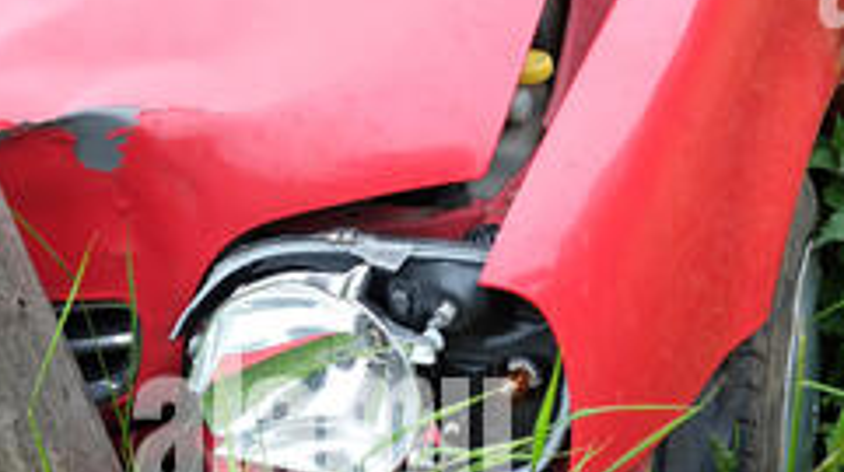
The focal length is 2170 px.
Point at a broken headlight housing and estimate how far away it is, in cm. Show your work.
Pixel: (372, 365)
Opposite edges: (180, 323), (565, 407)
Size in the image = √((565 − 180)² + (407 − 323)²) = 394 px
Real size ≈ 36.7 cm
Depth = focal length × real size / size in the image = 2170 × 36.7 / 394 = 202.1 cm
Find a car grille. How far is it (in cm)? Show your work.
Pixel: (103, 347)
Opposite edges: (89, 305), (120, 396)
Size in the image = √((120 − 89)² + (396 − 305)²) = 96 px
Real size ≈ 9.8 cm
Depth = focal length × real size / size in the image = 2170 × 9.8 / 96 = 221.5 cm
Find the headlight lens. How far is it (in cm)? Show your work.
Pixel: (309, 382)
Opposite edges: (208, 323), (414, 442)
Size in the image = √((414 − 208)² + (442 − 323)²) = 238 px
Real size ≈ 22.3 cm
Depth = focal length × real size / size in the image = 2170 × 22.3 / 238 = 203.3 cm
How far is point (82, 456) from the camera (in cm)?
208.3
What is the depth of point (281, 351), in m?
2.033
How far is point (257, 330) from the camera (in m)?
2.048
